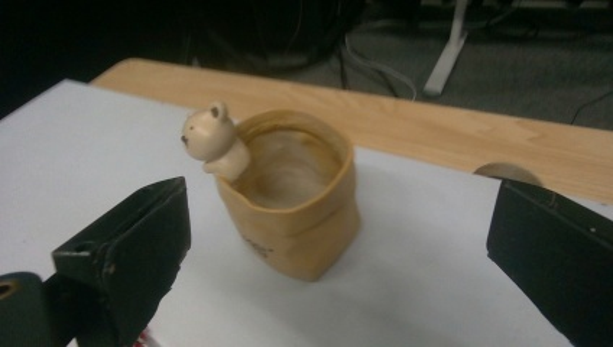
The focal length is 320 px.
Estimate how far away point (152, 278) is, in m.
0.069
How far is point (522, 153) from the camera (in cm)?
26.0
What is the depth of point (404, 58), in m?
1.546
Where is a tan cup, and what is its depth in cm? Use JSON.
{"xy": [288, 198], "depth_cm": 19.4}
